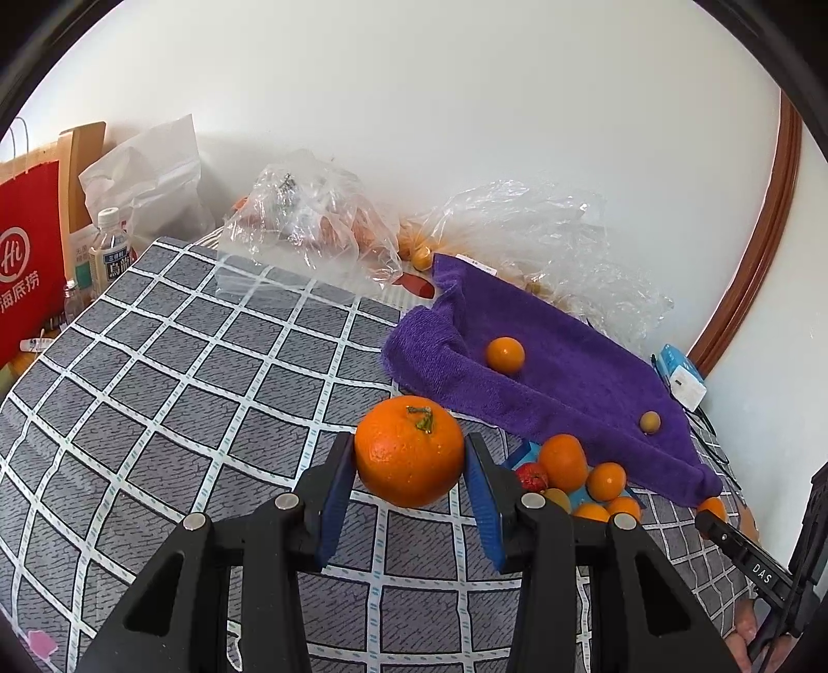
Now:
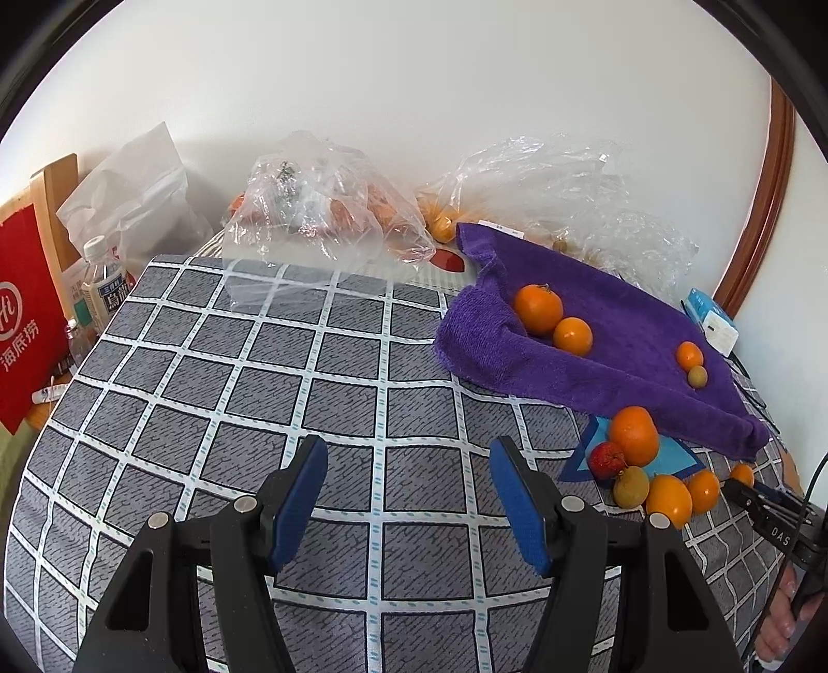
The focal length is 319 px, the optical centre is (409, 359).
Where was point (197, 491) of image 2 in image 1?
[156, 433]
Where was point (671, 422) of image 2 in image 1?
[608, 458]
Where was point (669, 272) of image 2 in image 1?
[641, 325]
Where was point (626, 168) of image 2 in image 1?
[611, 221]
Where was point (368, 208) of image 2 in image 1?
[351, 228]
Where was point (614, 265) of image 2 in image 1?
[582, 311]
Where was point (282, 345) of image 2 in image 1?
[253, 332]
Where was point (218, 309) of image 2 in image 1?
[205, 293]
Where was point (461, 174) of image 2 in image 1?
[448, 209]
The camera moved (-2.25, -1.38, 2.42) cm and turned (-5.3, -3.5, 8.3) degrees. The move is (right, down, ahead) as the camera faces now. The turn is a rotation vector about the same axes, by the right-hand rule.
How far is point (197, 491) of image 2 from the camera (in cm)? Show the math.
Same point in image 1: (156, 433)
Lens distortion: too large to triangulate
Depth by eye: about 10.8 cm
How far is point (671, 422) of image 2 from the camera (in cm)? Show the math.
Same point in image 1: (608, 458)
Lens distortion: too large to triangulate
Depth by eye: about 18.5 cm
